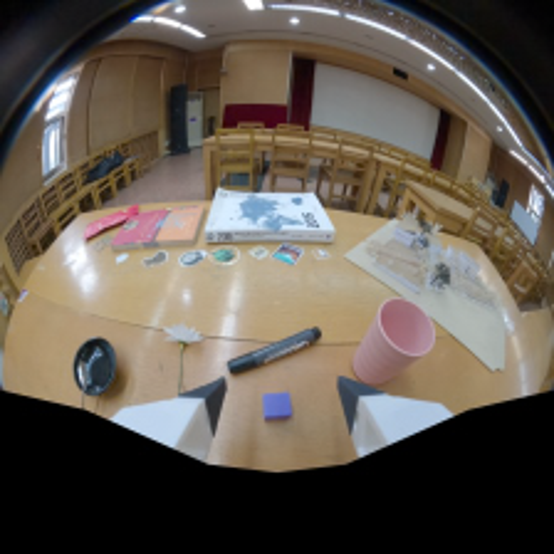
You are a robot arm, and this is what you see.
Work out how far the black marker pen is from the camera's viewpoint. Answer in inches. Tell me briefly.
About 11.0 inches.

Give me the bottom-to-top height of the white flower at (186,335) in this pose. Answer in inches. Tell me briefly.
Its top is 0.9 inches up.

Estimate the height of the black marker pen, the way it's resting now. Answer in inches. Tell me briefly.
I'd say 0.9 inches.

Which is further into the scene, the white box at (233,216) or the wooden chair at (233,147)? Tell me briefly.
Probably the wooden chair.

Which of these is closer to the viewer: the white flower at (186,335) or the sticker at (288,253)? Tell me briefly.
That's the white flower.

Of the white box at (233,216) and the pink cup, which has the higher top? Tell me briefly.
It's the pink cup.

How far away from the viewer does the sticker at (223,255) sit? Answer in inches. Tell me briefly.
Maybe 16.7 inches.

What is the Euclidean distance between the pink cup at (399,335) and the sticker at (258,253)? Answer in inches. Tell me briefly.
They're about 11.9 inches apart.

